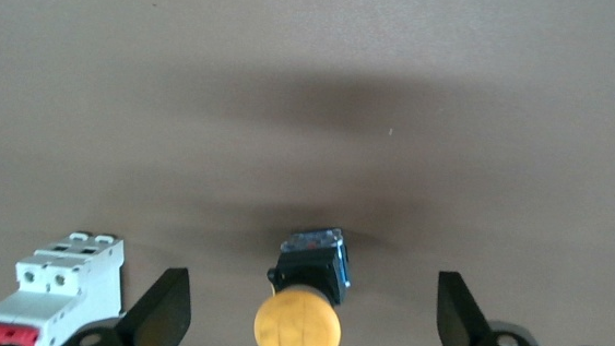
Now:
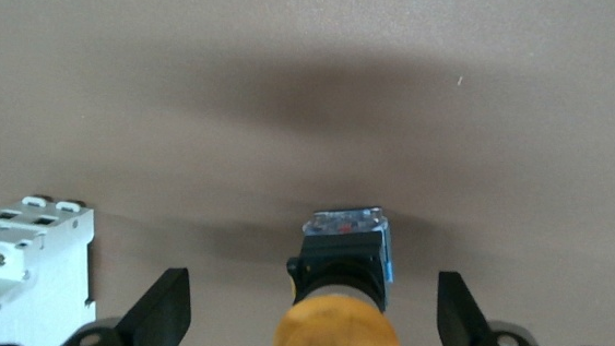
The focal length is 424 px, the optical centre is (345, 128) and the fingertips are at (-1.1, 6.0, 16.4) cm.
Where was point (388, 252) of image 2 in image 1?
[345, 260]
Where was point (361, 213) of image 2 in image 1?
[324, 233]
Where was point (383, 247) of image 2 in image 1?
[339, 258]
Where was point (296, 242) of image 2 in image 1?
[278, 257]
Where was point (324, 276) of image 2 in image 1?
[293, 280]
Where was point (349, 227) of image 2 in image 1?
[314, 244]
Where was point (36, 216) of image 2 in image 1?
[82, 248]
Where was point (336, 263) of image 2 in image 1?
[302, 271]
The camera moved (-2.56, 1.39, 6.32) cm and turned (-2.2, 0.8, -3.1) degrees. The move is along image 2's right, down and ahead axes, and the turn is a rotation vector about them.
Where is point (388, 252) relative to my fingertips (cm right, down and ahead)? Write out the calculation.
Match in image 1: (345, 260)
Lens distortion: small
With the camera's turn undone = (345, 260) rotated by (2.2, -0.8, 3.1) degrees = (332, 242)
Disparity in x = 332 − 388 = -56 px
Pixels from centre = 332 − 345 = -13 px
Depth = (focal length × move right − pixels from centre × move ahead) / disparity = (424 × (-2.56) − (-13) × 6.32) / (-56) = (-1085.44 − (-82.16)) / (-56) = -1003.28 / (-56) = 17.9 cm
Right of the camera = (x − centre x) × depth / focal length = (388 − 345) × 17.9 / 424 = 1.8 cm
Down from the camera = (y − centre y) × depth / focal length = (252 − 128) × 17.9 / 424 = 5.2 cm
From the fingertips = (right, down, depth) − fingertips = (1.8, 5.2, 17.9) − (-1.1, 6.0, 16.4) = (2.9, -0.8, 1.5) cm
Would the fingertips close on that exact spot? no
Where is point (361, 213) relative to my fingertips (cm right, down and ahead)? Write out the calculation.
Match in image 1: (324, 233)
Lens distortion: small
With the camera's turn undone = (324, 233) rotated by (2.2, -0.8, 3.1) degrees = (313, 215)
Disparity in x = 313 − 361 = -48 px
Pixels from centre = 313 − 345 = -32 px
Depth = (focal length × move right − pixels from centre × move ahead) / disparity = (424 × (-2.56) − (-32) × 6.32) / (-48) = (-1085.44 − (-202.24)) / (-48) = -883.2 / (-48) = 18.4 cm
Right of the camera = (x − centre x) × depth / focal length = (361 − 345) × 18.4 / 424 = 0.7 cm
Down from the camera = (y − centre y) × depth / focal length = (213 − 128) × 18.4 / 424 = 3.7 cm
From the fingertips = (right, down, depth) − fingertips = (0.7, 3.7, 18.4) − (-1.1, 6.0, 16.4) = (1.8, -2.3, 2.0) cm
Would the fingertips close on that exact spot? no
